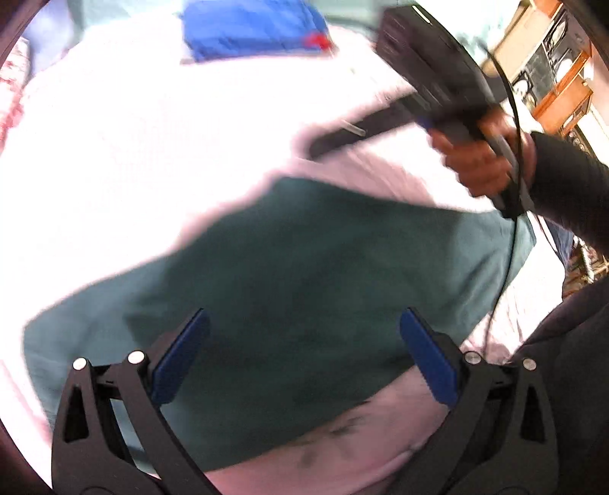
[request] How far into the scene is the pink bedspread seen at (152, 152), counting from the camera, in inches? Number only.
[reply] 6.7
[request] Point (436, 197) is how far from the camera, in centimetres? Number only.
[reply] 25.9
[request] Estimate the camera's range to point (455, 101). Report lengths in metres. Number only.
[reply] 0.085
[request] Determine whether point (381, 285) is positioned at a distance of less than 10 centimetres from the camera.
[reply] No
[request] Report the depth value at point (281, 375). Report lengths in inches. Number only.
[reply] 5.4
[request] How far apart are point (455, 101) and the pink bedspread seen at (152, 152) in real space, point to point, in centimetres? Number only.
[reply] 23.5
